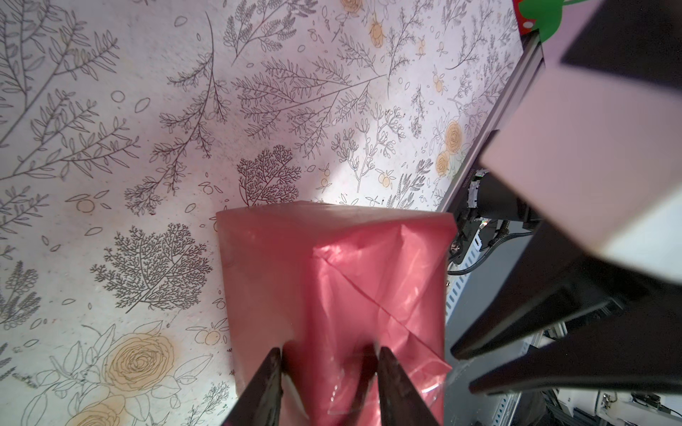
Depth to the spot at column 450, row 51, please. Answer in centimeters. Leave out the unit.

30.0

What depth would a depth sensor at the camera report for the spot at column 149, row 404, in centimeters? Leave out the unit.

16.7

The spot at column 567, row 38 is how far from the camera, in centimeters? Leave out the unit.

41.3

How far does the spot at column 171, row 375 lie from the point of view of this shot, in centimeters? Leave out the unit.

17.2

Distance between the spot at column 551, row 385 and the spot at column 171, row 375 please
Answer in centimeters. Leave out the unit.

22.1

Determine whether the spot at column 551, row 385 is positioned at a distance of less than 20 cm from the camera.

yep

Tell me the distance from the camera to the spot at column 440, row 310. Answer in centimeters. Leave out the unit.

10.8

